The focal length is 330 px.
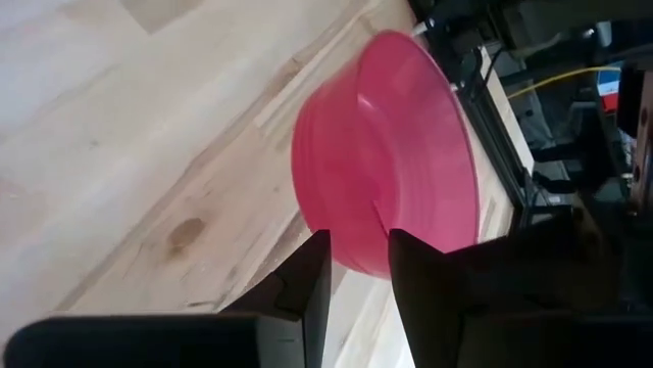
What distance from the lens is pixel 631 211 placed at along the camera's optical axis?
12.0 cm

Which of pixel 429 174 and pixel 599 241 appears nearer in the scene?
pixel 599 241

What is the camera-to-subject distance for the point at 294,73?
1.060ft

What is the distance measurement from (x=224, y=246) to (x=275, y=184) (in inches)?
2.78

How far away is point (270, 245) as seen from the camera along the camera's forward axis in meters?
0.291

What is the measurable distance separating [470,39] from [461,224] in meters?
0.389

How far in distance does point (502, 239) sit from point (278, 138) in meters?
0.210

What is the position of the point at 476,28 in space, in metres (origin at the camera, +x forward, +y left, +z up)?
(0.454, -0.199, 0.219)

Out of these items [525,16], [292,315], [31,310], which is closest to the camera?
[292,315]

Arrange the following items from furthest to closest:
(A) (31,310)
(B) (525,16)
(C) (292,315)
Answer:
(B) (525,16) → (A) (31,310) → (C) (292,315)

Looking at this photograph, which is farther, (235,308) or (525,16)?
(525,16)

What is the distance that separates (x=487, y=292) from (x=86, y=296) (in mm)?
230

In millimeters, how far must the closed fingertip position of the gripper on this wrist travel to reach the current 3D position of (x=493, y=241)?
79

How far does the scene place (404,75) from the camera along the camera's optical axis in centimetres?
17.7

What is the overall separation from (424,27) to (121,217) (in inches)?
17.27

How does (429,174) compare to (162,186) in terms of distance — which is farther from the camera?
(162,186)

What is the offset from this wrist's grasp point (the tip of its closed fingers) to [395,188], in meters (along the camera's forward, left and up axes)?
(0.074, -0.024, 0.018)

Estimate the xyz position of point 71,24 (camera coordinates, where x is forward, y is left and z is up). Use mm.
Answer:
(207, 162, 103)

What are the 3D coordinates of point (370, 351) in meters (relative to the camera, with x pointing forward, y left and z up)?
(0.364, -0.043, -0.178)

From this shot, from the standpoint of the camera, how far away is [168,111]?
0.794ft

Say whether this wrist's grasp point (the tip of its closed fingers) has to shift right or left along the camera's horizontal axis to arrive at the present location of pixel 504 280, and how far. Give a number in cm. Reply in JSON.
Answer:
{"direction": "right", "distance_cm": 6.3}

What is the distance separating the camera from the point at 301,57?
1.084ft

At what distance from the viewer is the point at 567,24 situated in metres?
0.375

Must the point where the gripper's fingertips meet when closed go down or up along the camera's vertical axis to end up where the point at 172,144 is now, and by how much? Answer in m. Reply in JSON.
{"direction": "up", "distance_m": 0.050}

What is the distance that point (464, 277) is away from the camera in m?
0.071

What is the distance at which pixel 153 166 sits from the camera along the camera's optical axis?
0.232 meters

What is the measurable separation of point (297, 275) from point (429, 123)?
137 mm
